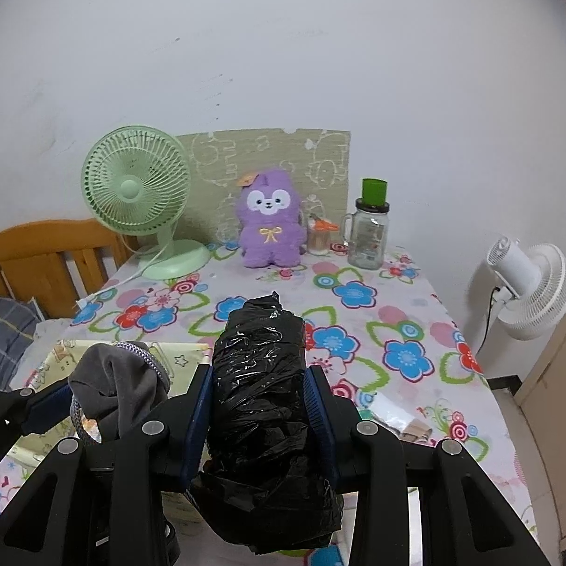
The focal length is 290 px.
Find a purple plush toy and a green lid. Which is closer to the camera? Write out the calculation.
Purple plush toy: at (267, 207), depth ≈ 57.7 cm
Green lid: at (374, 188), depth ≈ 50.0 cm
Comparison: 50.0 < 57.7
Closer: green lid
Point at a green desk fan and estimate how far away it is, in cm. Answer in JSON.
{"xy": [135, 171], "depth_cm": 42.8}
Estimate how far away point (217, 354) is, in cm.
12.4
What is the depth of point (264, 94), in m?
0.522
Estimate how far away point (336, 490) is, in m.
0.064
